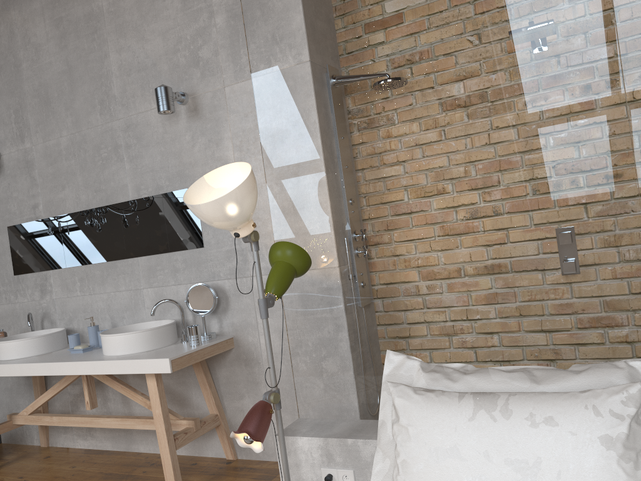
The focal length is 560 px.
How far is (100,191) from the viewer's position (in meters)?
3.78

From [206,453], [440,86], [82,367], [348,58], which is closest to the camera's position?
[440,86]

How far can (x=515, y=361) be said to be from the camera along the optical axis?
2.03 m

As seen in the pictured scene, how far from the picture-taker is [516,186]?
6.52 feet

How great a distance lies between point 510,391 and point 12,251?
3886mm

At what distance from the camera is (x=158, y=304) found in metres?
3.38

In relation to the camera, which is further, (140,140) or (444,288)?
(140,140)

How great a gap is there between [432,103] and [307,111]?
0.54 m

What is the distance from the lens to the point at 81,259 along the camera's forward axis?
3.90 m

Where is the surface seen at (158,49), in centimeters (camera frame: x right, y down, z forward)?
(-102, -120, 348)

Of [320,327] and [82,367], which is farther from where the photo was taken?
[82,367]

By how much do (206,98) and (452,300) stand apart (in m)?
2.02

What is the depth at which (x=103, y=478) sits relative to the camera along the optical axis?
3389mm

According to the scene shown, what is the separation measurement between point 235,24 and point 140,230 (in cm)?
143

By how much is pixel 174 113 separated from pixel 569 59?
2.36 meters

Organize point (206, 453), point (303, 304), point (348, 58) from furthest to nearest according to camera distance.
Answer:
point (206, 453) → point (303, 304) → point (348, 58)

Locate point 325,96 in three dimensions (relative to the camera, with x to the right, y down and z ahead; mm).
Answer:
(22, -594, 2295)

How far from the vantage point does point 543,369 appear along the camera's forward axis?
5.80 feet

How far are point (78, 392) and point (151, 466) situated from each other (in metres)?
0.93

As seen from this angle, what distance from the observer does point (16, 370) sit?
3412 mm

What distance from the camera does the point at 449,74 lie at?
2.07 m

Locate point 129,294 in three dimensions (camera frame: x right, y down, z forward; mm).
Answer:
(-1278, 359, 3721)

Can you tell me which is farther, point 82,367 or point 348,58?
point 82,367
